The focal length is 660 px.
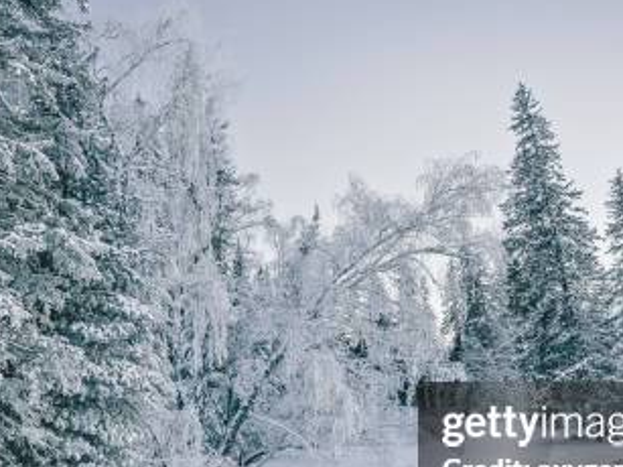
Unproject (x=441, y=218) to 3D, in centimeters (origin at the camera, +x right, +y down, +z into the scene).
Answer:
(278, -29, 1422)

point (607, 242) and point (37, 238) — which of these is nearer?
point (37, 238)

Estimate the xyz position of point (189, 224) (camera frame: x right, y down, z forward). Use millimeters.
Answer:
(-2373, -150, 12888)

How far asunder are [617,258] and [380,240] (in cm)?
1570

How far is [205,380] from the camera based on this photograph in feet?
47.9

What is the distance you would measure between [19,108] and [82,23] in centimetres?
275

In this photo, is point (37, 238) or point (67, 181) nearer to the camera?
point (37, 238)

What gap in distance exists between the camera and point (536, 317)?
2584 centimetres

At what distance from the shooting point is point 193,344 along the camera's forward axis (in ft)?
42.2

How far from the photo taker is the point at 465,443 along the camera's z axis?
18117 millimetres

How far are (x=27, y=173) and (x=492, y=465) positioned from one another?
1340cm

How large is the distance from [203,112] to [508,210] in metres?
16.9

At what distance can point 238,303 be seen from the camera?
15.0 m

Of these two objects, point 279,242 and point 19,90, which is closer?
point 19,90

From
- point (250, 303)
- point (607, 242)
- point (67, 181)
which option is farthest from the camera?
point (607, 242)

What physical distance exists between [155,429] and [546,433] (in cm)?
1599

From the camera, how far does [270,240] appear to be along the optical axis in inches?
592

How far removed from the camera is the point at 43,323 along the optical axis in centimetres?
1081

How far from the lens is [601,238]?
26204mm

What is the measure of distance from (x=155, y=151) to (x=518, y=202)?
59.3 ft

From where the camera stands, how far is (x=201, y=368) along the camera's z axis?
14478 millimetres

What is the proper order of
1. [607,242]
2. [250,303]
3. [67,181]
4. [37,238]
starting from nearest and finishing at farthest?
1. [37,238]
2. [67,181]
3. [250,303]
4. [607,242]

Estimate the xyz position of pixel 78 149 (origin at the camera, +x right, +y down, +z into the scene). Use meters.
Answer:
(-4.26, -1.50, 12.22)
